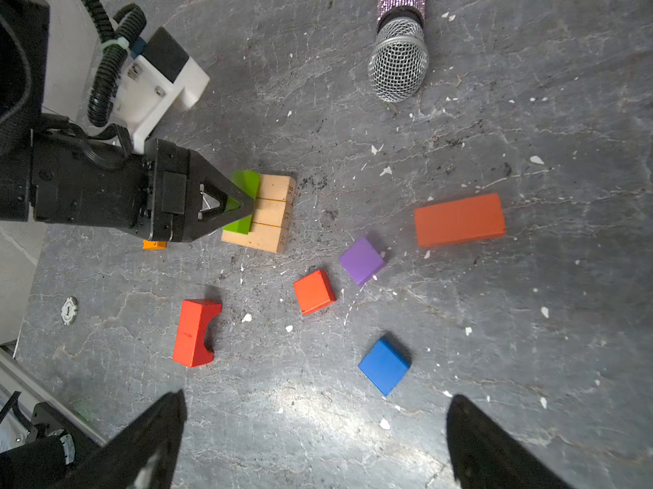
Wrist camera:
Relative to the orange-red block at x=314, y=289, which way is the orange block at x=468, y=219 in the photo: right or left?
Right.
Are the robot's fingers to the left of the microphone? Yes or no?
Yes.
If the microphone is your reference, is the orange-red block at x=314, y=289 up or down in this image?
Down.
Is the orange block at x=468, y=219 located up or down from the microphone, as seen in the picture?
Down.
